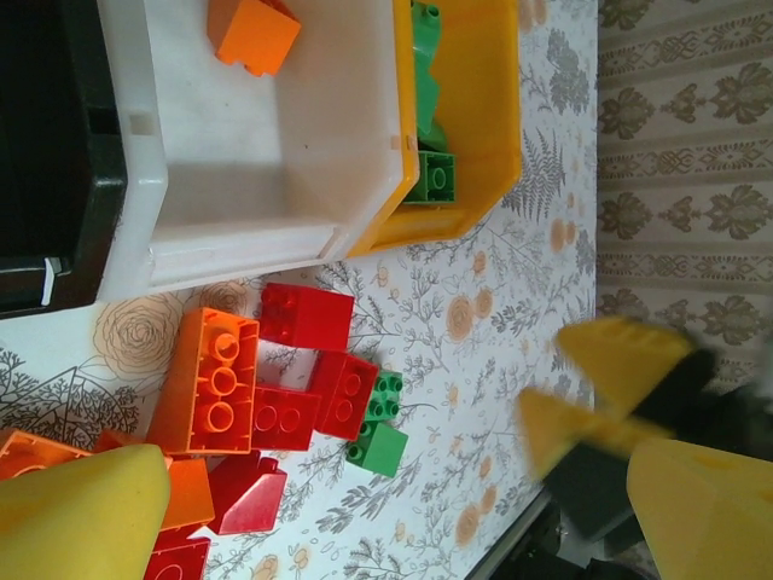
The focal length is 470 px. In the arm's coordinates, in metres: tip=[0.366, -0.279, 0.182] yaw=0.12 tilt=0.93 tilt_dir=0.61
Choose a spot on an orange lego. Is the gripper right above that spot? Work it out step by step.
Orange lego: pixel (251, 29)
Spot straight below the gripper: (106, 358)
Error right in the picture ≈ 0.056 m
Error up in the picture ≈ 0.146 m
Picture right, in the arm's axes = (cos(yaw), sin(yaw)) = (cos(0.12), sin(0.12)) = (0.993, 0.120)
Picture up, in the arm's axes = (-sin(yaw), cos(yaw)) = (-0.120, 0.993)
Move = error right × picture right + error up × picture up = 0.056 × (0.993, 0.120) + 0.146 × (-0.120, 0.993) = (0.038, 0.152) m
Target = tip + move = (0.366, -0.279) + (0.038, 0.152) = (0.404, -0.127) m
Length of the move = √(0.038² + 0.152²) = 0.157 m
Lined up (within 0.02 m)? 0.157 ≥ 0.02, so no
